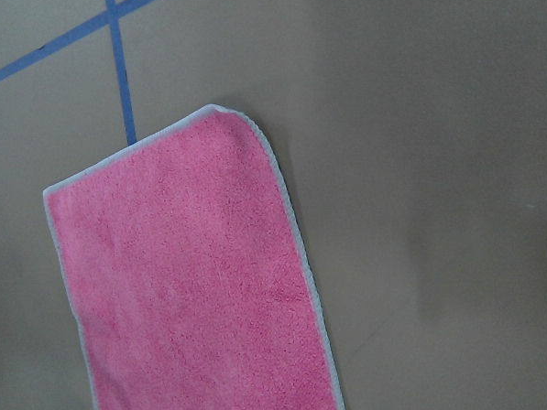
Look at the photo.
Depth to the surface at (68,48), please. 33.8 centimetres
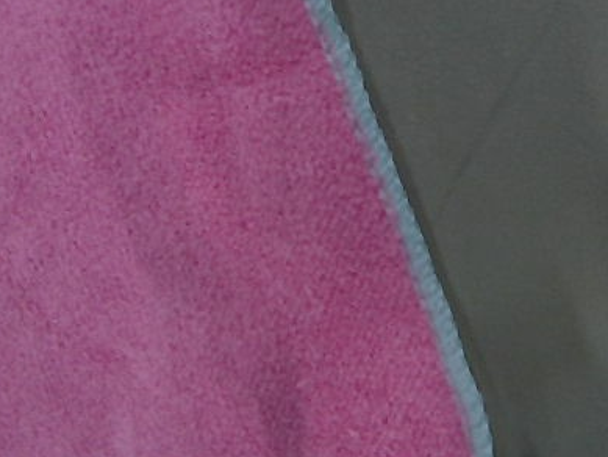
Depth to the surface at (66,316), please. 20.9 centimetres
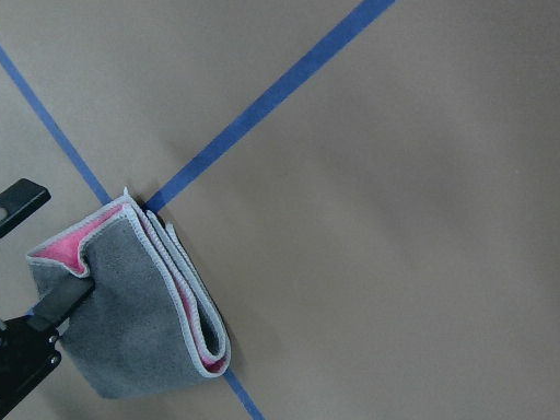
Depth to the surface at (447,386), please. 27.5 centimetres
